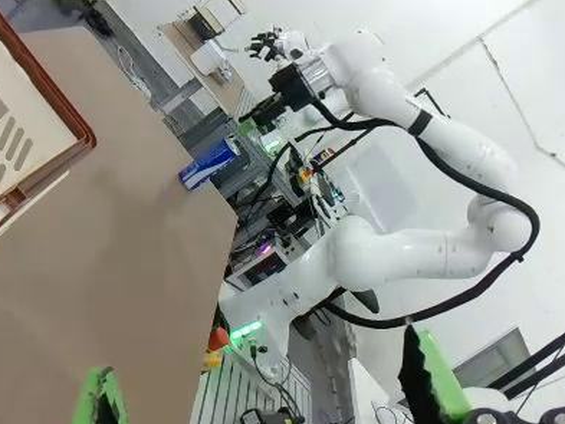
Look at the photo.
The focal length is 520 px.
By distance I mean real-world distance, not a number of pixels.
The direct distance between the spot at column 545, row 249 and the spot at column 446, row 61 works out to 1.79m.
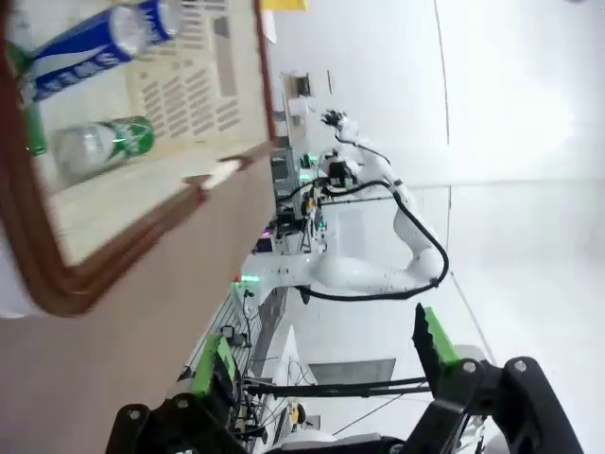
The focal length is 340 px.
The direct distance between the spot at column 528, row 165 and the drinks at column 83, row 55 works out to 5.06m.
